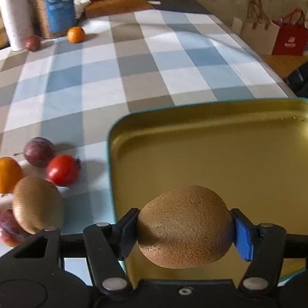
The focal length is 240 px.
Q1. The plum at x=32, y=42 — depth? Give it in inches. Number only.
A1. 15.3

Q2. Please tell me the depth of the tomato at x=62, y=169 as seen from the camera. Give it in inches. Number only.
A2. 8.7

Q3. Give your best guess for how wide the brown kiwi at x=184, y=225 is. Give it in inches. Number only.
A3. 2.1

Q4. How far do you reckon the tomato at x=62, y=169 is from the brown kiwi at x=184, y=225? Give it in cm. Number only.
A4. 16.4

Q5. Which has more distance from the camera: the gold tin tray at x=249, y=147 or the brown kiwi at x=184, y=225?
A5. gold tin tray

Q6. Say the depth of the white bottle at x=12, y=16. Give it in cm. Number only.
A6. 34.4

